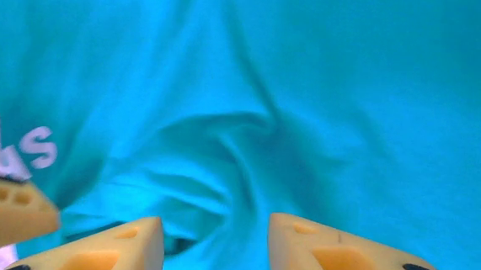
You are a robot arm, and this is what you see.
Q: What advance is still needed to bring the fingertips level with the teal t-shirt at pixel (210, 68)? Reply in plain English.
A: The approach-axis offset between the TCP and the teal t-shirt is 14.3cm.
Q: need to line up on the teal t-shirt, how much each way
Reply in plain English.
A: The end effector points straight at the teal t-shirt after shifting 0.2cm left and 0.0cm up.
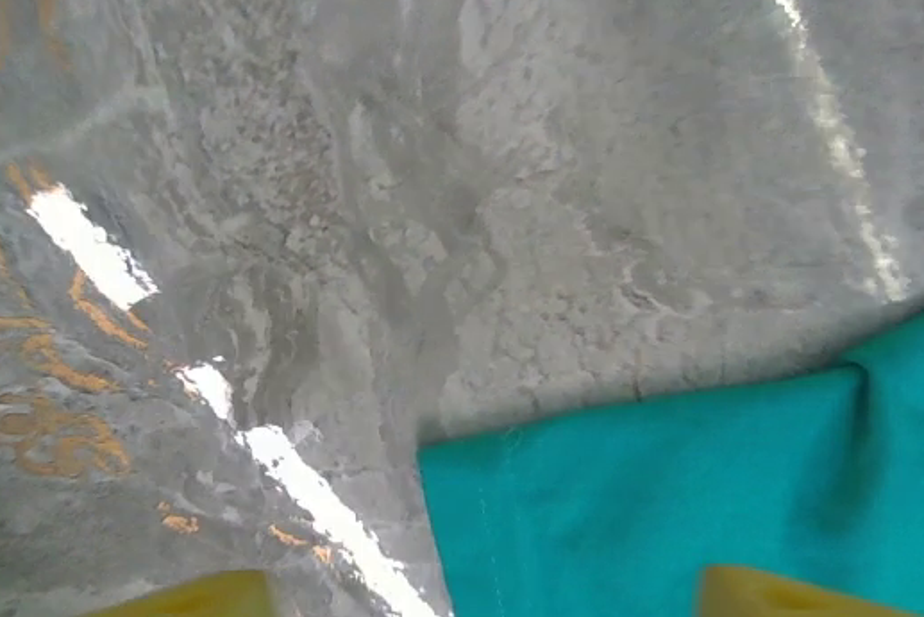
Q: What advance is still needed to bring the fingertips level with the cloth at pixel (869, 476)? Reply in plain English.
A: The approach-axis offset between the TCP and the cloth is 5.4cm.
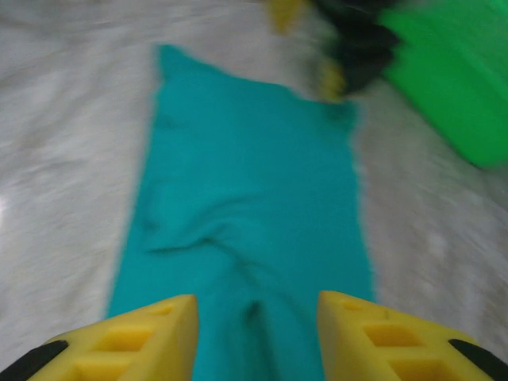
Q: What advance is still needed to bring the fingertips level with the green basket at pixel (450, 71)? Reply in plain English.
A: The approach-axis offset between the TCP and the green basket is 29.3cm.
